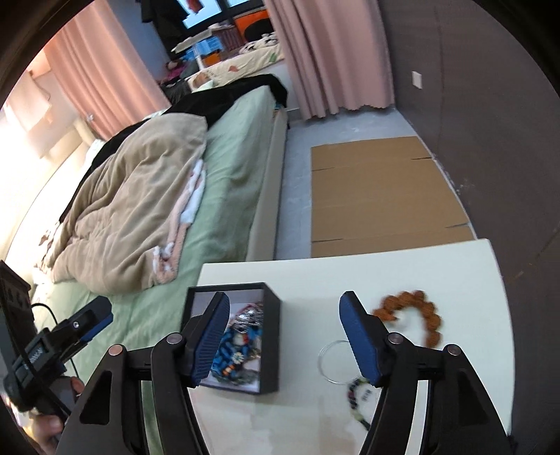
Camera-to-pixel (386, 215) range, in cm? 79.4 cm.
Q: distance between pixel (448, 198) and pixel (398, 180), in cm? 25.4 cm.
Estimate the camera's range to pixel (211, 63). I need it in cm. 124.4 cm.
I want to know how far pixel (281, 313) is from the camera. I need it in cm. 25.3 cm.
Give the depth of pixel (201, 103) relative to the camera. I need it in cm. 83.7 cm.
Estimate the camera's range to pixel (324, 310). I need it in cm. 24.0 cm.
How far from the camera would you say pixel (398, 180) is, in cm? 86.9 cm.
